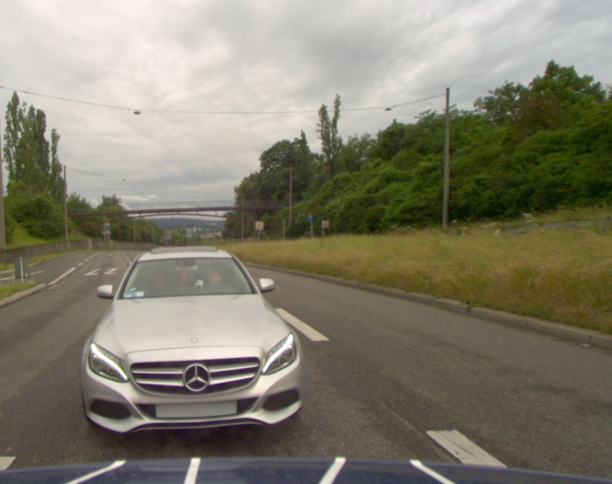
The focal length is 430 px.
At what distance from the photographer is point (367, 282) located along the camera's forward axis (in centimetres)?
1344

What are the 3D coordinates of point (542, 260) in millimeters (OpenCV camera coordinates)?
(4204, 352, 9501)

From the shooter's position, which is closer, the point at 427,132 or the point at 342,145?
the point at 427,132

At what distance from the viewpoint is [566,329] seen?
742 centimetres

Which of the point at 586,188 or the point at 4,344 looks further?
the point at 586,188

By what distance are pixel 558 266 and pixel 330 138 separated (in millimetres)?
69904

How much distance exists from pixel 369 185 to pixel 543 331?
152ft

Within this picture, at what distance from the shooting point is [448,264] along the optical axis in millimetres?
11965

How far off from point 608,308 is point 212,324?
20.8ft

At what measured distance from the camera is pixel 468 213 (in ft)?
123

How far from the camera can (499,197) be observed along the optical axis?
34.2 m

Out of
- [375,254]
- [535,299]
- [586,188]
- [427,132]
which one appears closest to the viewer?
[535,299]

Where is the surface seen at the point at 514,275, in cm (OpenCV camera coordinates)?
(353, 61, 893)

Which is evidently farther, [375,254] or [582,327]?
[375,254]

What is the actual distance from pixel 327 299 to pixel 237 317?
7619mm

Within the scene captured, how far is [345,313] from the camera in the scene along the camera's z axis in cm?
947

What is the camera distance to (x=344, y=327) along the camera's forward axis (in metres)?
8.11

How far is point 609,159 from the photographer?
28.9 meters

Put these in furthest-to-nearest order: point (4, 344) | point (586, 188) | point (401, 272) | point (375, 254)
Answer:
1. point (586, 188)
2. point (375, 254)
3. point (401, 272)
4. point (4, 344)

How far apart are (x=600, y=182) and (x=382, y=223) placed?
778 inches

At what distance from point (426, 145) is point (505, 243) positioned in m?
46.1

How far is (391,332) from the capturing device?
780 cm

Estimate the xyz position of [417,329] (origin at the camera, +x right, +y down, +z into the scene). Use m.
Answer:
(1.72, 1.48, 7.94)
